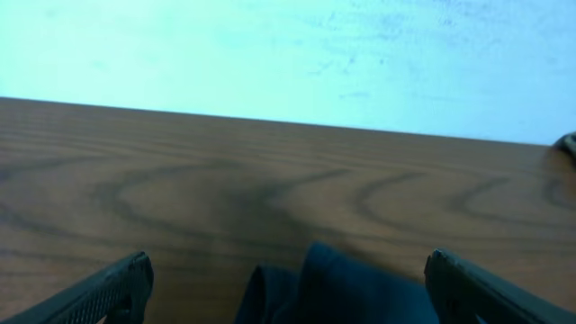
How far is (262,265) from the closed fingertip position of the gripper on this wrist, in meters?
0.119

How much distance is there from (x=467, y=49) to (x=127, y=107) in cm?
33.3

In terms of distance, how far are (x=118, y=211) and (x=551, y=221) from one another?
0.410 m

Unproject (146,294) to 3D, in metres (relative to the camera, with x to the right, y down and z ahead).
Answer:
(-0.046, 0.042, 0.092)

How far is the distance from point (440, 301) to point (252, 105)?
248 mm

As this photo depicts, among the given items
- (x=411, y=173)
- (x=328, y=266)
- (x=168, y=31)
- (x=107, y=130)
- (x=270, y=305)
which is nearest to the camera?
(x=270, y=305)

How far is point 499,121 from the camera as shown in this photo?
0.355 metres

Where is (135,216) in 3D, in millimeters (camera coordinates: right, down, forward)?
(-113, 39, 211)

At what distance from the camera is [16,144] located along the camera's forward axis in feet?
0.754

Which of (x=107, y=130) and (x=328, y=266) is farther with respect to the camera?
(x=107, y=130)

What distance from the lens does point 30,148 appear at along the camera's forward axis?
9.08 inches

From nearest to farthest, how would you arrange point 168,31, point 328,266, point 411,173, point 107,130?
1. point 328,266
2. point 168,31
3. point 107,130
4. point 411,173

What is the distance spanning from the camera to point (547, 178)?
35.5cm

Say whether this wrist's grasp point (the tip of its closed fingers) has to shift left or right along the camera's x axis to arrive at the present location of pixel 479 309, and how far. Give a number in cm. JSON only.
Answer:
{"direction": "right", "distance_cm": 4.7}

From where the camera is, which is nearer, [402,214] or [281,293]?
[281,293]

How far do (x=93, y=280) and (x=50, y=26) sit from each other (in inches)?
9.65

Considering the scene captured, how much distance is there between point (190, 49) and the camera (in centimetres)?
24.8

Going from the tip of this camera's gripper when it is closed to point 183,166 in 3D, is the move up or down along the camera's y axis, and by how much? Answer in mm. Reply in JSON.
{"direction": "up", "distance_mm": 31}

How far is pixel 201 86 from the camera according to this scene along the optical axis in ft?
0.906

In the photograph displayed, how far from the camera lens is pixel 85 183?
22.0 centimetres

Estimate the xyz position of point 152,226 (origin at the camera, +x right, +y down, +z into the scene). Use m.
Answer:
(-0.099, 0.046, 0.209)

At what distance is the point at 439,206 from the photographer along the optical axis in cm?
28.3

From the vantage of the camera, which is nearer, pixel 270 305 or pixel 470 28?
pixel 270 305

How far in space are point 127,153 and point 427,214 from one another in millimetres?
273

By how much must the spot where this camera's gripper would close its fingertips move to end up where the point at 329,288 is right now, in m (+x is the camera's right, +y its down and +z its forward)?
(0.028, 0.054, 0.109)

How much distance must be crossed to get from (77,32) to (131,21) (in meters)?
0.045

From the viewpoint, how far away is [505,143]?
1.273ft
